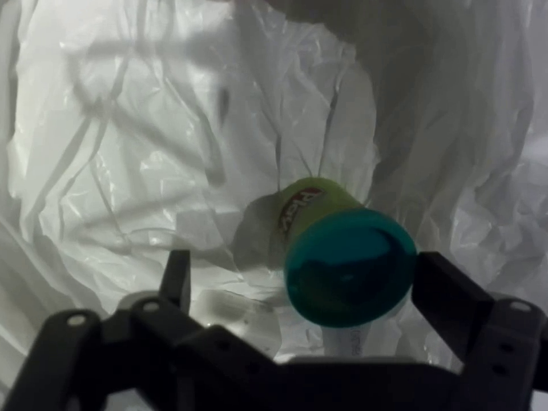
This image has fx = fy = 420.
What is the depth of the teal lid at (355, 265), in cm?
15.2
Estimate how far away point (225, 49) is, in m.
0.176
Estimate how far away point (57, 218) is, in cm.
20.0
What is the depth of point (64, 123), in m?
0.183
